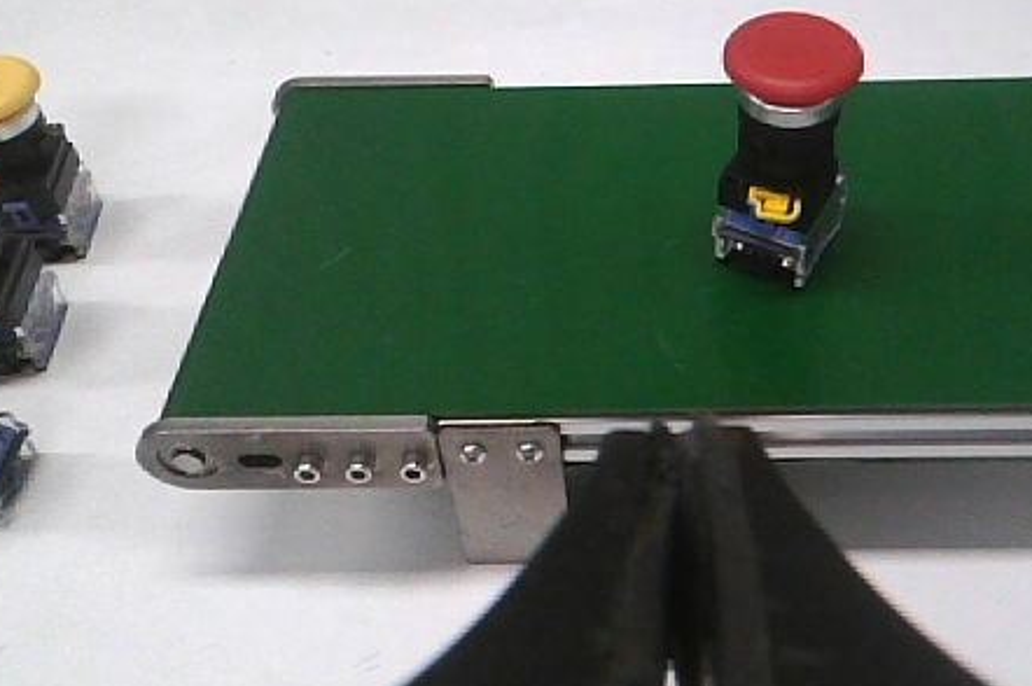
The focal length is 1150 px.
- In this picture, how far from the camera is the red button located at (797,59), in metres?
- The z-distance from the camera to the red button located at (797,59) is 0.307 metres.
- How wide should I open the fingers to get around the red button located at (797,59), in metres?
- The width across the red button located at (797,59) works out to 0.037 metres.
